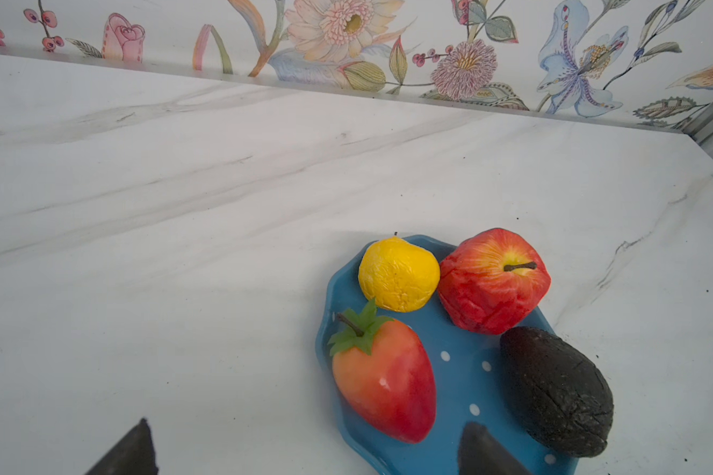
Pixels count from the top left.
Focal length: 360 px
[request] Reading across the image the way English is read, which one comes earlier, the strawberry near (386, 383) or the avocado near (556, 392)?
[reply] the strawberry
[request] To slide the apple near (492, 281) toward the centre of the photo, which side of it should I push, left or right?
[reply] right
